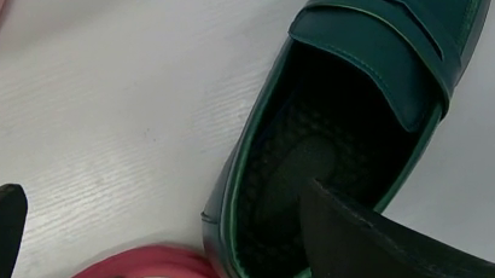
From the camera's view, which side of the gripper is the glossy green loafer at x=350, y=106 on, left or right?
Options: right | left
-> right
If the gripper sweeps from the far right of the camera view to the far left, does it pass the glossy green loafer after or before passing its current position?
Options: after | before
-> before
